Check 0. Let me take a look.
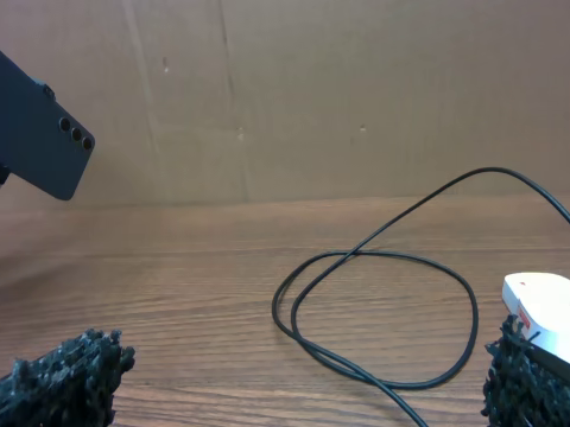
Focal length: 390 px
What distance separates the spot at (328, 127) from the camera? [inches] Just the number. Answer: 23.3
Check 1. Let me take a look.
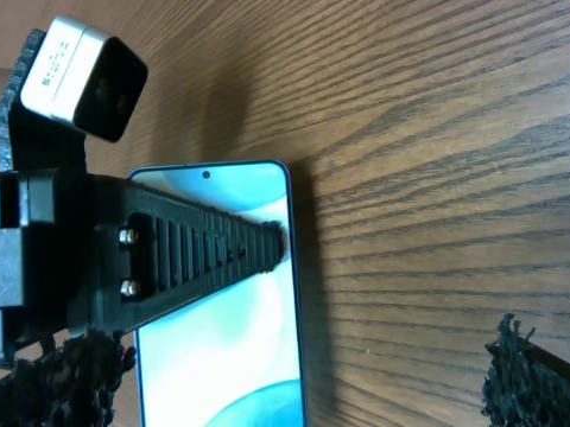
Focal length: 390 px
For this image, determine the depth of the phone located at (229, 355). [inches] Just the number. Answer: 7.0
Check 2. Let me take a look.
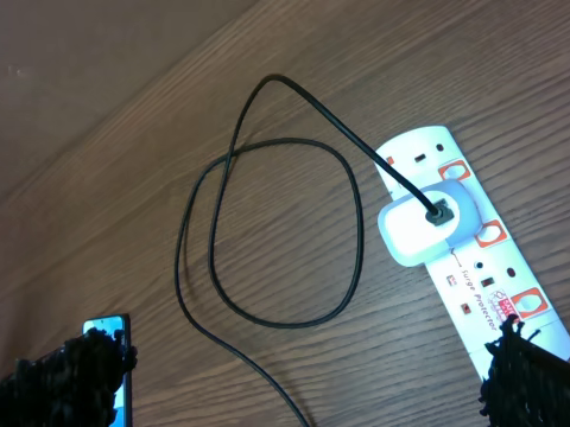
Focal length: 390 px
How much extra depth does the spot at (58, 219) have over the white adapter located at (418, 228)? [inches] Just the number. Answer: 12.1
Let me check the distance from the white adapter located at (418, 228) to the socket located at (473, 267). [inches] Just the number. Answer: 2.1
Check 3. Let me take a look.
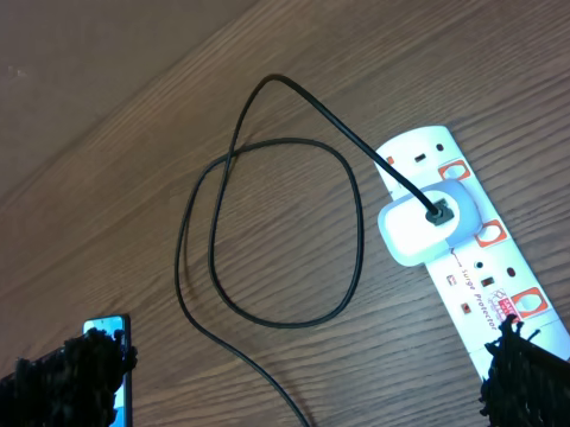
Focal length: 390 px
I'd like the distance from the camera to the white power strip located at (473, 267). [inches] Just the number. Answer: 10.9
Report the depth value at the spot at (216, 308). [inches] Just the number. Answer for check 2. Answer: 16.3
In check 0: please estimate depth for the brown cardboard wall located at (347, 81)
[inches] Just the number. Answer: 22.0
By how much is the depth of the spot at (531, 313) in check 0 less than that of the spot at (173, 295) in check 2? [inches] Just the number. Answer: 6.6
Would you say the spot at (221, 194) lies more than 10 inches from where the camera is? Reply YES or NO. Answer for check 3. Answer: YES
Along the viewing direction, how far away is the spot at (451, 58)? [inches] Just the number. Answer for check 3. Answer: 13.2
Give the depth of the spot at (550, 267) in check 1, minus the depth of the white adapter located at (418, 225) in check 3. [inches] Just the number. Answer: -6.0
